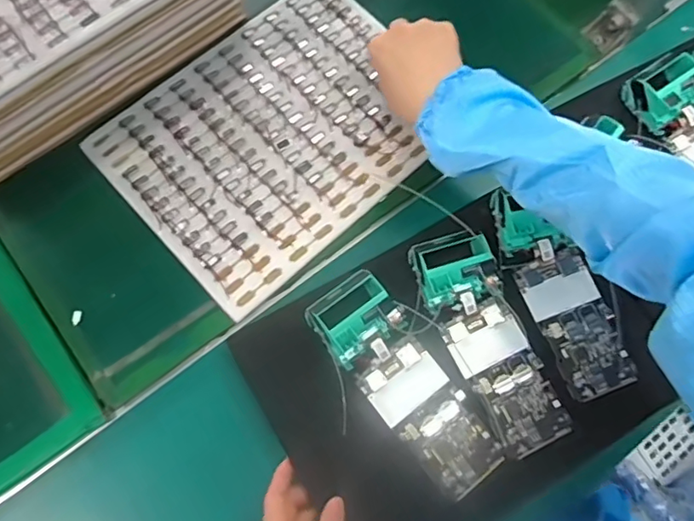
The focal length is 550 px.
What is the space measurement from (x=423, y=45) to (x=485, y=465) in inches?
13.80

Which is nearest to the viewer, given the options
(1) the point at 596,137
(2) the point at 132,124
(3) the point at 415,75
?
(1) the point at 596,137

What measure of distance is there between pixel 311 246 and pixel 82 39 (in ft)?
0.848

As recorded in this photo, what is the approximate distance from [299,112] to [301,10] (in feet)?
0.413

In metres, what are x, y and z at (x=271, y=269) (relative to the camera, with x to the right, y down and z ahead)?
(-0.068, 0.008, 0.492)

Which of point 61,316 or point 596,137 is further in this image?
point 61,316

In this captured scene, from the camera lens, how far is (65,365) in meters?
0.468

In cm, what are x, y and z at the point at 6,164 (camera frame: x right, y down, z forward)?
(-31.6, -8.8, 50.8)

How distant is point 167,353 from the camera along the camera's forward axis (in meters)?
0.483

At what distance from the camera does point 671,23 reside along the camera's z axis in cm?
67.9

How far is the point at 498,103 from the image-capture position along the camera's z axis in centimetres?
42.2

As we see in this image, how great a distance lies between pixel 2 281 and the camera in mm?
489

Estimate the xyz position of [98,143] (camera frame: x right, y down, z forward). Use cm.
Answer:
(-23.9, -11.2, 52.8)

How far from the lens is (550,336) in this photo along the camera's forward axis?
48.9cm

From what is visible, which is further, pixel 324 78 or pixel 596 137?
pixel 324 78

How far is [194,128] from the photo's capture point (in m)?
0.537

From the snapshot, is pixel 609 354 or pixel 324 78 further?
pixel 324 78

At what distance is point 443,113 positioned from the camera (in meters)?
0.421

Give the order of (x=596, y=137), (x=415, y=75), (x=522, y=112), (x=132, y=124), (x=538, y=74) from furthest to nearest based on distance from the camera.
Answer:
(x=538, y=74) > (x=132, y=124) > (x=415, y=75) > (x=522, y=112) > (x=596, y=137)

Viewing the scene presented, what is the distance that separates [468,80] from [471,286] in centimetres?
17.4

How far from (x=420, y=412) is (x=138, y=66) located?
0.417 metres

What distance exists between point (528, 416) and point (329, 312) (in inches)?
7.57

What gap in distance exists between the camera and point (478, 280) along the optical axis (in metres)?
0.486
